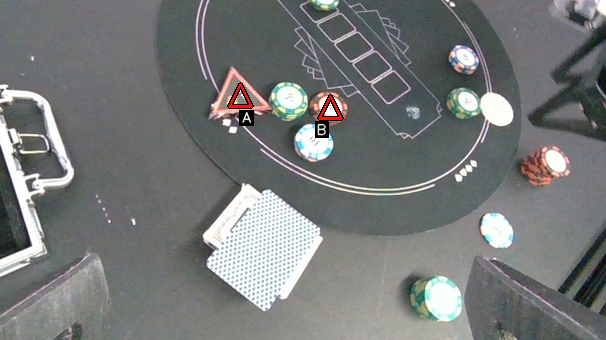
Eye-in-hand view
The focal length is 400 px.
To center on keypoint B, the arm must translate right.
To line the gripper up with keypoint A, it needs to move 5 cm left.
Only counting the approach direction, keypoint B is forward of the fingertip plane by 35 cm.
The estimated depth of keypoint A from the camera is 43 cm.
